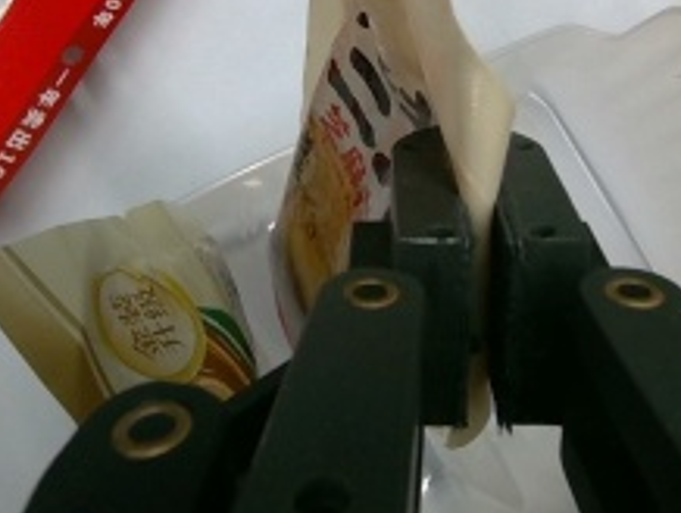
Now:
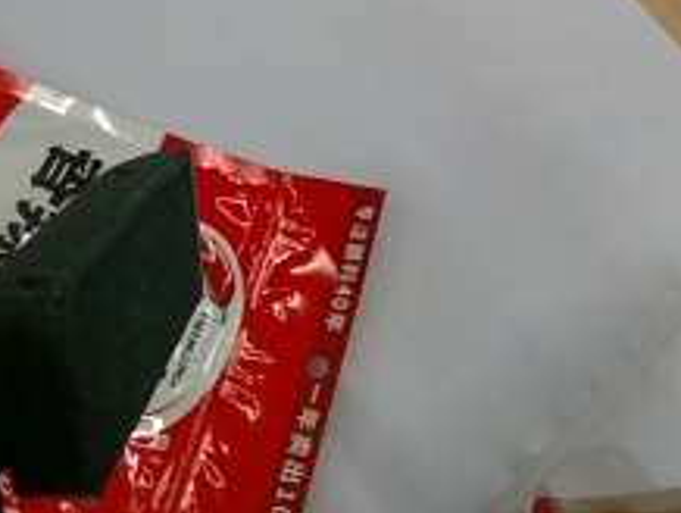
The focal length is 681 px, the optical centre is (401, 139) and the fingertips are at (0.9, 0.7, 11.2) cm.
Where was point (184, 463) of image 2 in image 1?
out of view
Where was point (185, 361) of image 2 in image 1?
out of view
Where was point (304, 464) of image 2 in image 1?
[32, 135]
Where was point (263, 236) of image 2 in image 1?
out of view
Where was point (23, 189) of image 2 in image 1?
out of view
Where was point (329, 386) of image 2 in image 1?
[78, 72]
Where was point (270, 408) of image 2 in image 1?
[15, 82]
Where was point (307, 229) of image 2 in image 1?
out of view
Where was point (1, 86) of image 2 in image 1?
out of view
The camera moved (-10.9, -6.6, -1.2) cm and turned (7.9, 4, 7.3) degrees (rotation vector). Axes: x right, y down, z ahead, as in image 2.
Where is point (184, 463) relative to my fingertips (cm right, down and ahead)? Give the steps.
Match in image 1: out of view, so can't triangulate
Estimated depth ≈ 23.4 cm
Right of the camera = (x − centre x) × depth ÷ focal length = (184 − 401) × 23.4 ÷ 681 = -7.5 cm
Down from the camera = (y − centre y) × depth ÷ focal length = (463 − 139) × 23.4 ÷ 681 = 11.1 cm
Offset = (right, down, depth) − fingertips = (-7.5, 11.1, 23.4) − (0.9, 0.7, 11.2) = (-8.4, 10.4, 12.2) cm
If I closed now, would that point be between the fingertips? no
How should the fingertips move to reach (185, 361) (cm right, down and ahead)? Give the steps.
Match in image 1: out of view, so can't triangulate
Estimated depth ≈ 25.2 cm
Right of the camera = (x − centre x) × depth ÷ focal length = (185 − 401) × 25.2 ÷ 681 = -8.0 cm
Down from the camera = (y − centre y) × depth ÷ focal length = (361 − 139) × 25.2 ÷ 681 = 8.2 cm
Offset = (right, down, depth) − fingertips = (-8.0, 8.2, 25.2) − (0.9, 0.7, 11.2) = (-8.9, 7.5, 14.0) cm
If I closed now, would that point be between the fingertips? no
